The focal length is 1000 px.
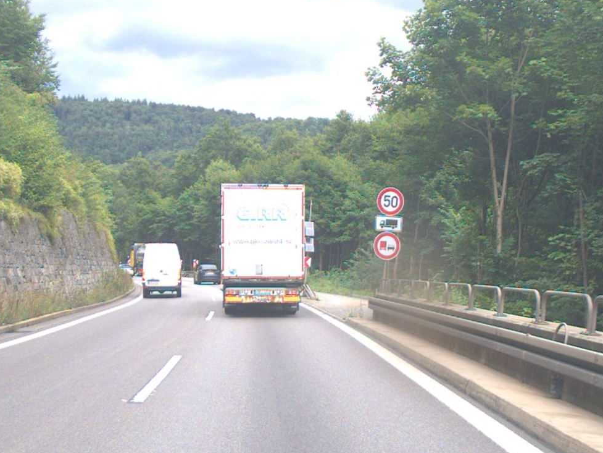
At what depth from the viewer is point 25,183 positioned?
35.3 meters

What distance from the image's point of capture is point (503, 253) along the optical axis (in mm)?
29633

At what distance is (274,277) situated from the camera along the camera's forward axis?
97.6 feet

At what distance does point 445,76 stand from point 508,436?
998 inches

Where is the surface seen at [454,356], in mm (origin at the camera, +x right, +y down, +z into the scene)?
(2377, 1923, 15393)

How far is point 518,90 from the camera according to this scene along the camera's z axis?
1155 inches

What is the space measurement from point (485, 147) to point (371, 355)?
16.9m

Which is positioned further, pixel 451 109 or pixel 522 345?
pixel 451 109

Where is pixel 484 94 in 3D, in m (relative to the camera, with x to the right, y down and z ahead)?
(5.48, -3.74, 29.95)

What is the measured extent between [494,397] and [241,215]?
18988 mm

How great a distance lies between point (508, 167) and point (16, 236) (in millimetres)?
15895

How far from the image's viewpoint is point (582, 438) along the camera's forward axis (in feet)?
26.5

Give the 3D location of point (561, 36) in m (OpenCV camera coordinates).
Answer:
(5.32, -3.70, 20.57)

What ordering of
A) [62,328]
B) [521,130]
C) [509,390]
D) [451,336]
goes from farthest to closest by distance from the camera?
[521,130] > [62,328] > [451,336] > [509,390]

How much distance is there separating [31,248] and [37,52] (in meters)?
40.1

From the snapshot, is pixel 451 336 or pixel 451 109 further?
pixel 451 109

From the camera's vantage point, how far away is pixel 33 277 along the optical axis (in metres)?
32.5

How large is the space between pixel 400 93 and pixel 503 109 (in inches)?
207

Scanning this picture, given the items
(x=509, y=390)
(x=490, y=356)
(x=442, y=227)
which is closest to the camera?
(x=509, y=390)

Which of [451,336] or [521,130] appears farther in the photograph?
[521,130]

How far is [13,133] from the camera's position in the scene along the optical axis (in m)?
37.6

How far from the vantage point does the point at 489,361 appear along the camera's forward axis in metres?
14.4

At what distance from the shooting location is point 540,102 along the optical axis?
33427 millimetres
